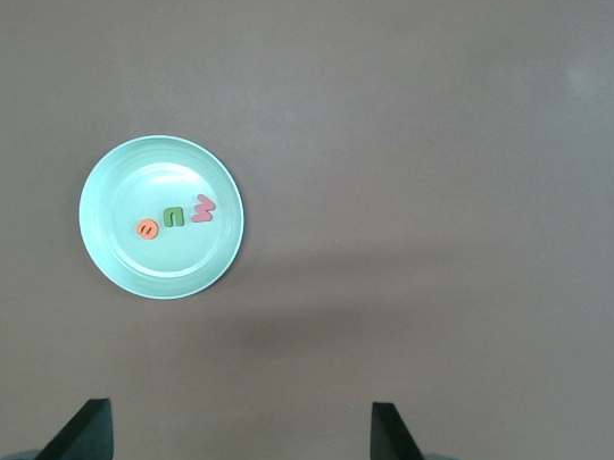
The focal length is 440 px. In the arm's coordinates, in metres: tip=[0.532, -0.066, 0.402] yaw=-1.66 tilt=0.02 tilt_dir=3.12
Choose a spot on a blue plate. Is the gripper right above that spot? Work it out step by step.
Blue plate: pixel (162, 211)
Where the gripper would land: (262, 256)
Offset right in the image ≈ -0.125 m
Offset up in the image ≈ 0.058 m
Image right, in the arm's axes = (cos(yaw), sin(yaw)) = (cos(-1.66), sin(-1.66)) = (-0.089, -0.996)
Image up, in the arm's axes = (-sin(yaw), cos(yaw)) = (0.996, -0.089)
Move = offset right × image right + offset up × image up = -0.125 × (-0.089, -0.996) + 0.058 × (0.996, -0.089) = (0.069, 0.119) m
Goal = tip + move = (0.532, -0.066) + (0.069, 0.119) = (0.601, 0.053) m
Length of the move = √(0.069² + 0.119²) = 0.138 m
Lined up (within 0.02 m)? 0.138 ≥ 0.02, so no
